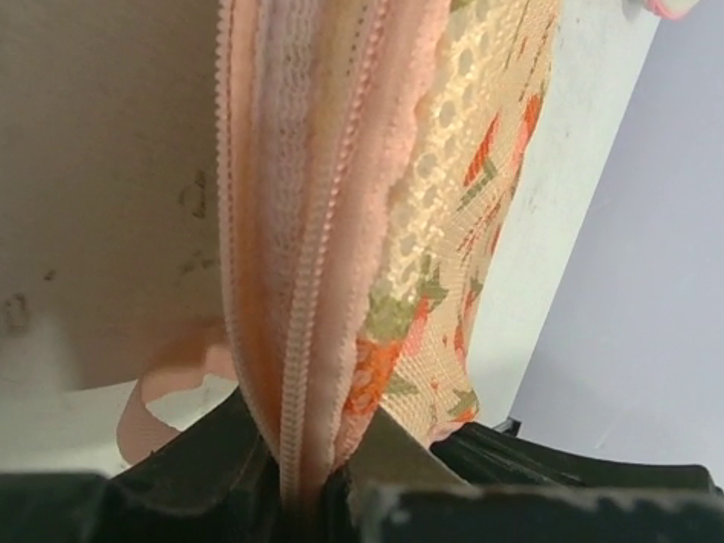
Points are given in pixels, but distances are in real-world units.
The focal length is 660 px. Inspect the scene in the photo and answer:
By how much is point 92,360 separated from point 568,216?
1.866ft

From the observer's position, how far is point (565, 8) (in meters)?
0.43

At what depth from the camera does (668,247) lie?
2.470 feet

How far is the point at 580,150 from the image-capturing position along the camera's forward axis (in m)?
0.61

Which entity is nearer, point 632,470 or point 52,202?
point 52,202

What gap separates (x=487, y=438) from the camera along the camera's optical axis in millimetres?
262

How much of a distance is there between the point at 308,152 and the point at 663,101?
2.640ft

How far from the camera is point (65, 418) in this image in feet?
0.56

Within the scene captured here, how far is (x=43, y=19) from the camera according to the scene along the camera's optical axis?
0.13m

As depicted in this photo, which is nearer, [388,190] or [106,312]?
[388,190]

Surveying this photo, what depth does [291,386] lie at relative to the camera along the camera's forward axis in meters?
0.08

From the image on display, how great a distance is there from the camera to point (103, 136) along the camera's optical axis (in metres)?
0.15

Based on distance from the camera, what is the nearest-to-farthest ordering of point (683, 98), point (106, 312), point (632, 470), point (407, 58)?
point (407, 58) → point (106, 312) → point (632, 470) → point (683, 98)

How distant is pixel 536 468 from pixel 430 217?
0.687 feet

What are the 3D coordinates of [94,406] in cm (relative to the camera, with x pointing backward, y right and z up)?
(-18.0, -7.4, -3.7)

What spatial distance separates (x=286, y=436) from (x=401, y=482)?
0.58 inches

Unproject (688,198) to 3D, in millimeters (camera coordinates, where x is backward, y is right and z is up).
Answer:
(-750, 363, 82)

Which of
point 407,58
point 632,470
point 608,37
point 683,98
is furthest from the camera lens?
point 683,98

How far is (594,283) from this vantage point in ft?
2.56

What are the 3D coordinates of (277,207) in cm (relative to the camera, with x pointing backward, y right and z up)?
(-7.3, -0.9, 0.7)

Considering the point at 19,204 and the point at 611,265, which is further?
the point at 611,265

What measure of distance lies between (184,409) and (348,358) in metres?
0.15

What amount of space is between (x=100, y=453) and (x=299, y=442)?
134 millimetres
